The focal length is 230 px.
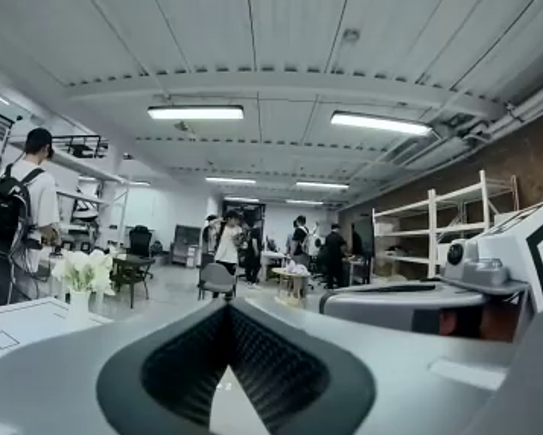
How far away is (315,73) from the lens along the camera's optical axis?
7.130ft

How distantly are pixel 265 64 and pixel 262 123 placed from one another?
1.378m

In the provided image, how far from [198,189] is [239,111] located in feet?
9.898

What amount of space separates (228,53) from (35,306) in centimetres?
247.9

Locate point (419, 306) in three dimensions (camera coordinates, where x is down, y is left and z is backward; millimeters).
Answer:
(54, -88, -127)

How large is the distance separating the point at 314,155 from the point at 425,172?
89.66 inches

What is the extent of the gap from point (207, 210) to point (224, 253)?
1.940 meters

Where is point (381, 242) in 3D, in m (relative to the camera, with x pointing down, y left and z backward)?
(0.575, -2.392, -4.960)

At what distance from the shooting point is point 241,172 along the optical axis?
5.054 metres

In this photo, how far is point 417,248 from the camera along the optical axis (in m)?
4.374

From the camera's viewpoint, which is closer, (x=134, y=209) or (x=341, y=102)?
(x=341, y=102)

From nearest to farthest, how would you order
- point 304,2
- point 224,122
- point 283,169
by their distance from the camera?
point 304,2, point 224,122, point 283,169

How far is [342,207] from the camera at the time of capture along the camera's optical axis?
5593 mm

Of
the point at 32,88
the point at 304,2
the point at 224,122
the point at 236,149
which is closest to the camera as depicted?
the point at 304,2

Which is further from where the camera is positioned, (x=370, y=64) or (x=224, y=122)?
(x=224, y=122)

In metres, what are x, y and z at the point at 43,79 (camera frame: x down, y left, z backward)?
(-1.709, 2.845, -1.677)

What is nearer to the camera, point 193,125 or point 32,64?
point 32,64

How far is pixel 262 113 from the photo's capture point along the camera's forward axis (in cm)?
310.9

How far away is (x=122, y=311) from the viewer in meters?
2.604

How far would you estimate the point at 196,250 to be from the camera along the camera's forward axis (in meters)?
5.119

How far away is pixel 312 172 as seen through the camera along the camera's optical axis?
5176mm

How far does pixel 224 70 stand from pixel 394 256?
4.406 m

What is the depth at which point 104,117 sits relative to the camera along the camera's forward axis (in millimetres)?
3028
